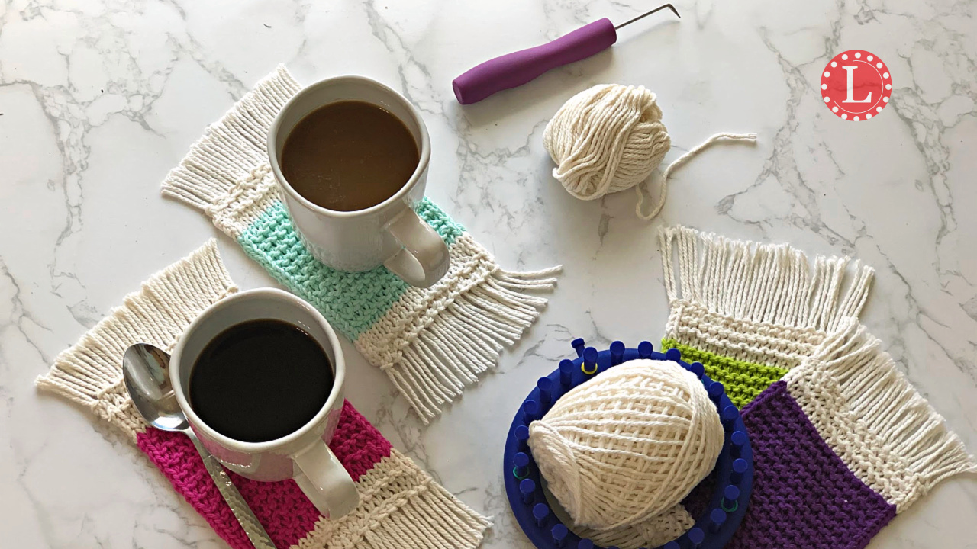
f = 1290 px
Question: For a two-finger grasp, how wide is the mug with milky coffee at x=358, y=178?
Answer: ~85 mm

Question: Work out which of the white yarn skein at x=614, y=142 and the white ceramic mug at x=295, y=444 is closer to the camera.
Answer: The white ceramic mug

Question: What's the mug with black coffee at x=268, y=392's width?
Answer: ~86 mm

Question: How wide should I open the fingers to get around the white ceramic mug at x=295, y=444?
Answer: ~81 mm

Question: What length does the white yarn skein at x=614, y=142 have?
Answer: ~125 mm

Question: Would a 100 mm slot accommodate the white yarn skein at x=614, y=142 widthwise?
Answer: Yes

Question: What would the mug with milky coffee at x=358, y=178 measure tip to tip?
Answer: ~123 mm

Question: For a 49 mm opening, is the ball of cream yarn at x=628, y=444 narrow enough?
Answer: No

